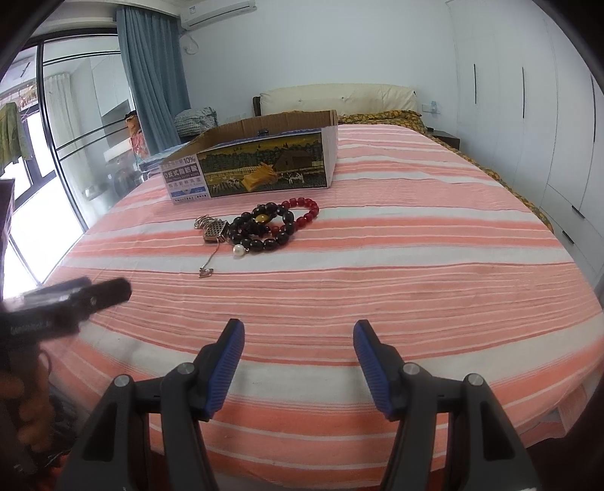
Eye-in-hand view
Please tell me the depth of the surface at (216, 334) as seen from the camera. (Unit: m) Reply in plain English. It's roughly 0.152 m from the lens.
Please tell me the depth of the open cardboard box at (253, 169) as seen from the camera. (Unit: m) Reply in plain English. It's roughly 0.305 m from the lens.
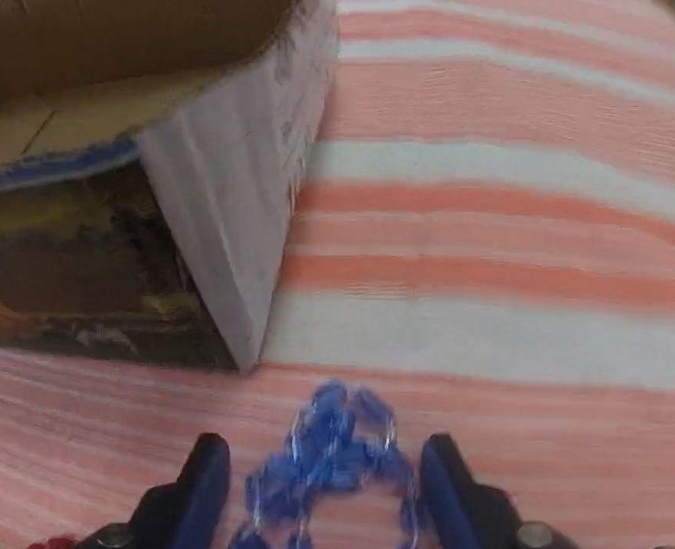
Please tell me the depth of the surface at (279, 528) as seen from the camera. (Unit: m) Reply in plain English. It's roughly 0.108 m from the lens.
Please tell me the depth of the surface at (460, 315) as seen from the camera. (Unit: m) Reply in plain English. It's roughly 0.144 m from the lens.
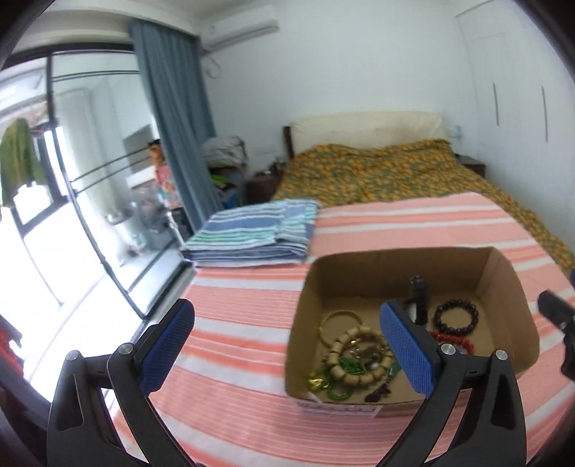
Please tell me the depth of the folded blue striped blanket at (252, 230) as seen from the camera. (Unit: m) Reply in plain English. It's roughly 0.534 m from the lens.
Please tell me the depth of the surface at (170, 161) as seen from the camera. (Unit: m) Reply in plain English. It's roughly 1.445 m from the lens.
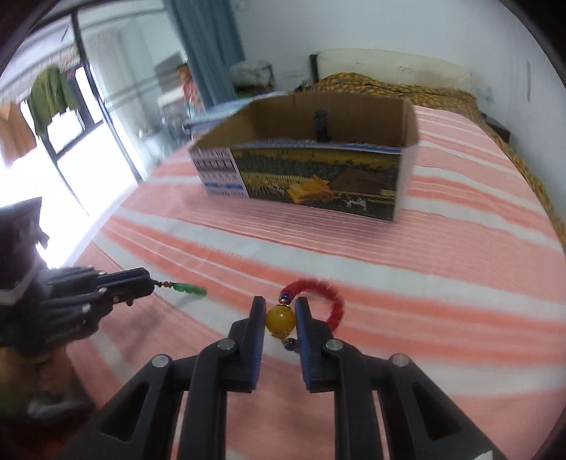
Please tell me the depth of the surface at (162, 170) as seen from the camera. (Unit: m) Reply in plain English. It's roughly 0.465 m from the lens.
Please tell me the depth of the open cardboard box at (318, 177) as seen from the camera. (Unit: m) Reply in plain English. It's roughly 0.213 m from the lens.
